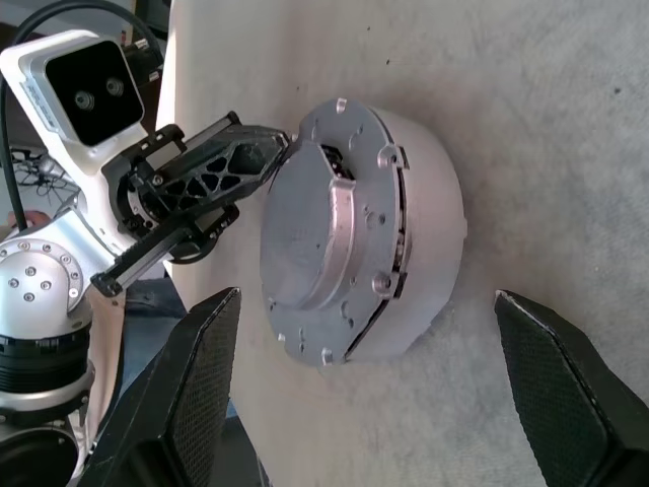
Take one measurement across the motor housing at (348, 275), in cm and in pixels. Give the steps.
True size ≈ 7.1 cm
Edge pixels: (323, 365), (395, 114)
Size in the image = √((395 - 323)² + (365 - 114)²) = 261 px
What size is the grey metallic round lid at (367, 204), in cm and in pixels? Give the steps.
True size ≈ 6.9 cm
Edge pixels: (336, 363), (386, 113)
Size in the image = √((386 - 336)² + (363 - 113)²) = 255 px
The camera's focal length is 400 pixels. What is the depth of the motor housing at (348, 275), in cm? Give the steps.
Depth = focal length × true size / size in the image = 400 × 7.1 / 261 = 10.9 cm
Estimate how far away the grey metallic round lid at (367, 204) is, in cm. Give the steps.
Depth = focal length × true size / size in the image = 400 × 6.9 / 255 = 10.8 cm
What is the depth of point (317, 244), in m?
0.118
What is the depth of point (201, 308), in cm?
8.8
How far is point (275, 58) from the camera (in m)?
0.251
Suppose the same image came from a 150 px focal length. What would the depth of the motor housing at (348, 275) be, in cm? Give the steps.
Depth = focal length × true size / size in the image = 150 × 7.1 / 261 = 4.1 cm
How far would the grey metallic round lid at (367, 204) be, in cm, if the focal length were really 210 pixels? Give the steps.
Depth = focal length × true size / size in the image = 210 × 6.9 / 255 = 5.7 cm
